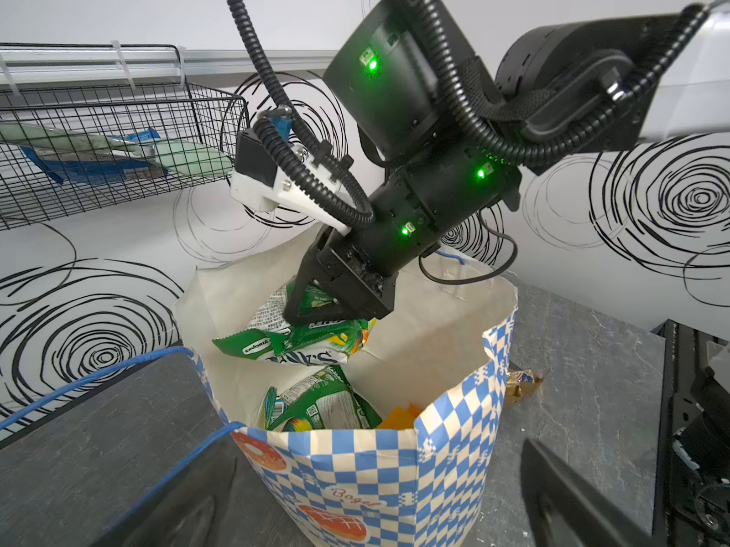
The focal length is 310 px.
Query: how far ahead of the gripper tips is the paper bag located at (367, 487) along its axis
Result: 4.6 cm
